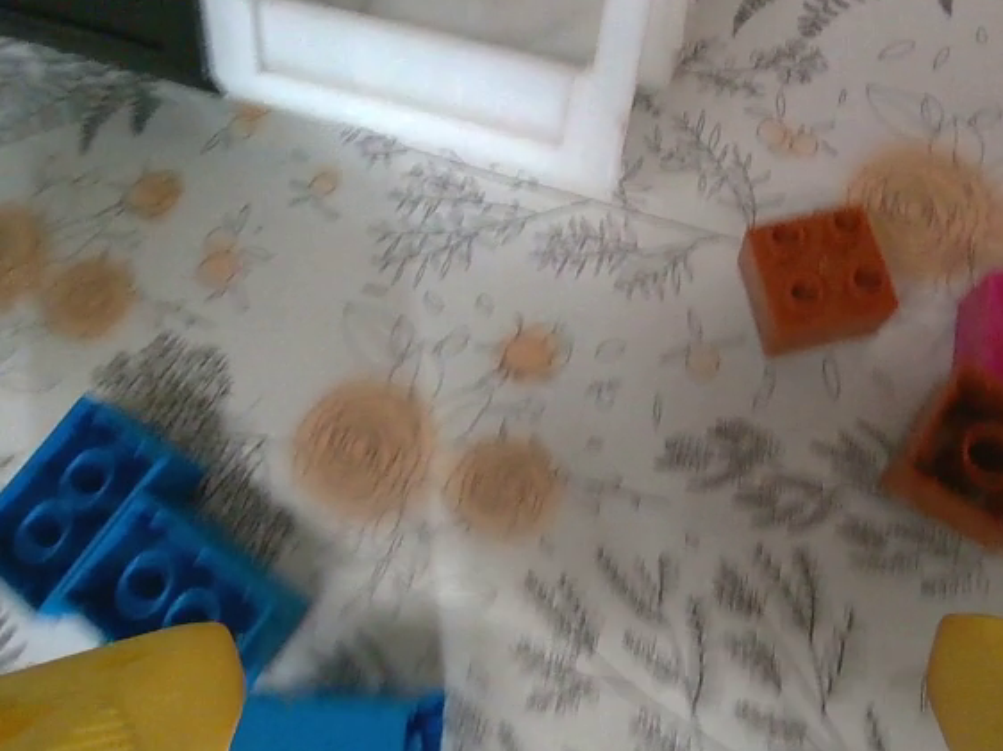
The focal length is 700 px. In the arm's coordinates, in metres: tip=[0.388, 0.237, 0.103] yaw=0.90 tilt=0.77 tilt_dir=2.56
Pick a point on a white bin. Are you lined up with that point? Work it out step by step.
White bin: at (505, 65)
Where the gripper would land if it went straight down: (610, 642)
Gap right in the picture ≈ -0.021 m
Gap up in the picture ≈ 0.137 m
Picture right, in the arm's axes = (cos(yaw), sin(yaw)) = (cos(0.90), sin(0.90)) = (0.622, 0.783)
Picture up, in the arm's axes = (-sin(yaw), cos(yaw)) = (-0.783, 0.622)
Move = gap right × picture right + gap up × picture up = -0.021 × (0.622, 0.783) + 0.137 × (-0.783, 0.622) = (-0.120, 0.069) m
New position = tip + move = (0.388, 0.237) + (-0.120, 0.069) = (0.268, 0.306) m
Distance to move = √((-0.120)² + 0.069²) = 0.138 m
Lined up (within 0.02 m)? 0.138 ≥ 0.02, so no
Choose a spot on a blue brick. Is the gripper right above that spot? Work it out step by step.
Blue brick: at (97, 457)
Where the gripper would land if it went straight down: (610, 642)
Gap right in the picture ≈ -0.131 m
Gap up in the picture ≈ 0.046 m
Picture right, in the arm's axes = (cos(yaw), sin(yaw)) = (cos(0.90), sin(0.90)) = (0.622, 0.783)
Picture up, in the arm's axes = (-sin(yaw), cos(yaw)) = (-0.783, 0.622)
Move = gap right × picture right + gap up × picture up = -0.131 × (0.622, 0.783) + 0.046 × (-0.783, 0.622) = (-0.117, -0.074) m
New position = tip + move = (0.388, 0.237) + (-0.117, -0.074) = (0.271, 0.163) m
Distance to move = √((-0.117)² + (-0.074)²) = 0.138 m
Lined up (within 0.02 m)? 0.138 ≥ 0.02, so no
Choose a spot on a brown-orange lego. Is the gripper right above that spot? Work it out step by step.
Brown-orange lego: at (986, 462)
Where the gripper would land if it went straight down: (610, 642)
Gap right in the picture ≈ 0.091 m
Gap up in the picture ≈ 0.039 m
Picture right, in the arm's axes = (cos(yaw), sin(yaw)) = (cos(0.90), sin(0.90)) = (0.622, 0.783)
Picture up, in the arm's axes = (-sin(yaw), cos(yaw)) = (-0.783, 0.622)
Move = gap right × picture right + gap up × picture up = 0.091 × (0.622, 0.783) + 0.039 × (-0.783, 0.622) = (0.026, 0.096) m
New position = tip + move = (0.388, 0.237) + (0.026, 0.096) = (0.414, 0.333) m
Distance to move = √(0.026² + 0.096²) = 0.099 m
Lined up (within 0.02 m)? 0.099 ≥ 0.02, so no
